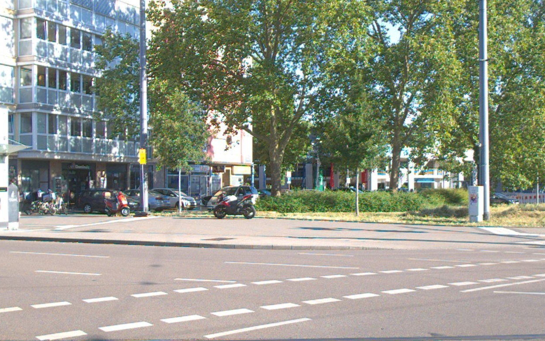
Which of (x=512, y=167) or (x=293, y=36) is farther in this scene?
(x=512, y=167)

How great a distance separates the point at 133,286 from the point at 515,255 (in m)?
8.54

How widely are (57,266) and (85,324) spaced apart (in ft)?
19.0

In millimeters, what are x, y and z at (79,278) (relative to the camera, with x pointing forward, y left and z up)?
(11533, 3151, -1683)

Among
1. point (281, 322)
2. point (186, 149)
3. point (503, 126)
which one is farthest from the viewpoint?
point (503, 126)

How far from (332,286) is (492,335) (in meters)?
3.56

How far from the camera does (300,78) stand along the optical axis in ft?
155

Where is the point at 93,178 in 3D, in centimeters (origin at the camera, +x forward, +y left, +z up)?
(4949, 1247, -57)

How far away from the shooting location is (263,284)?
35.1 ft

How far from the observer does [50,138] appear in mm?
43848

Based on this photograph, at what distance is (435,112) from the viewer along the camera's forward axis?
3988cm

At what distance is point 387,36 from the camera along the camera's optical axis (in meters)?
48.3

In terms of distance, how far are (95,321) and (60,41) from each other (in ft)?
133

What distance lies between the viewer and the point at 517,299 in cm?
913

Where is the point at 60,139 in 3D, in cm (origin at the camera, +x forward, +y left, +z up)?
(4464, 1335, 186)

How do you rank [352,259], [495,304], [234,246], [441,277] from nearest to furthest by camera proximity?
1. [495,304]
2. [441,277]
3. [352,259]
4. [234,246]

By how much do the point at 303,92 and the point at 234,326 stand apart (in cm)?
3796

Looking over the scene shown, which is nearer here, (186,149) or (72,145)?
(186,149)

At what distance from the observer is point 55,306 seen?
9.05 metres

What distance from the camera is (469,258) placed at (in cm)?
1460

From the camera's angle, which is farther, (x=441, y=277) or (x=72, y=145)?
(x=72, y=145)

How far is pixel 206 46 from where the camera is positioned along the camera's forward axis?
4266 centimetres

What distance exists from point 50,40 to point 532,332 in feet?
142
